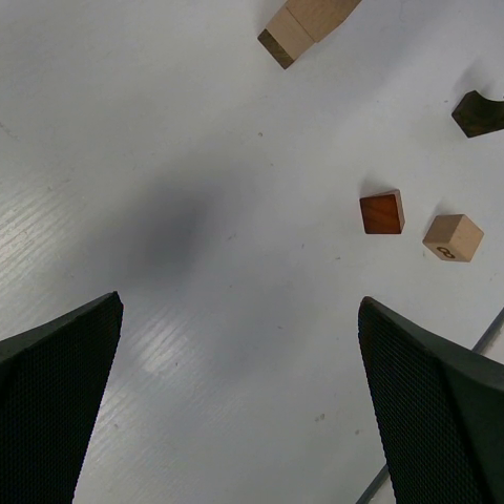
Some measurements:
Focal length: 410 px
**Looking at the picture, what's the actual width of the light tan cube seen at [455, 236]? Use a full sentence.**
The light tan cube seen at [455, 236] is roughly 4.0cm across.

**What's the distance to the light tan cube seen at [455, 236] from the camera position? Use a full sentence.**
The distance between the lens and the light tan cube seen at [455, 236] is 33.3cm.

